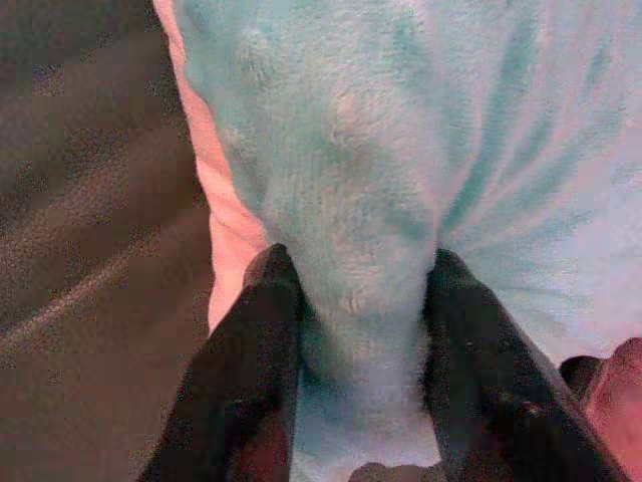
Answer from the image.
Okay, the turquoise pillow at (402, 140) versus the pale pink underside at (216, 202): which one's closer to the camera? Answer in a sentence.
In this photo, of the turquoise pillow at (402, 140) and the pale pink underside at (216, 202), the one closer to the camera is the turquoise pillow.
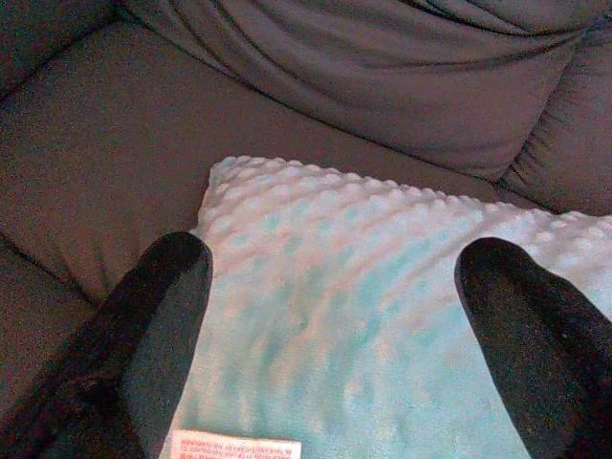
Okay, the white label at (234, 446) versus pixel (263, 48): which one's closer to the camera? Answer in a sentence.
In this photo, of the white label at (234, 446) and pixel (263, 48), the one closer to the camera is the white label at (234, 446).
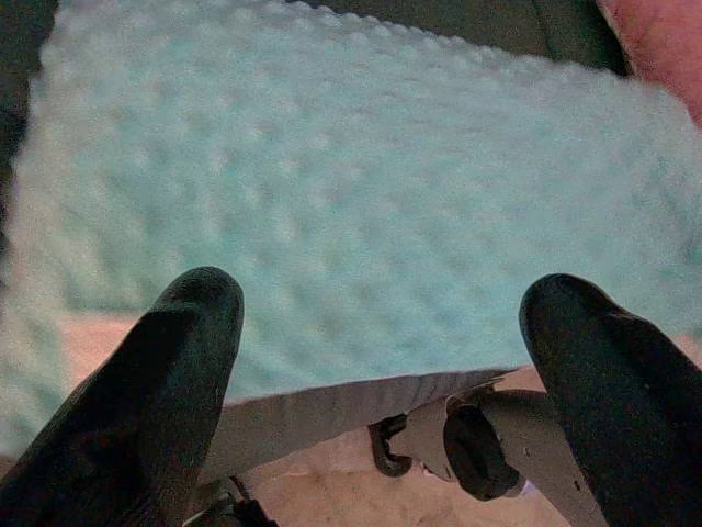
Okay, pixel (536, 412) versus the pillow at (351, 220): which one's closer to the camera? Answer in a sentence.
In this photo, of pixel (536, 412) and the pillow at (351, 220), the one closer to the camera is the pillow at (351, 220).
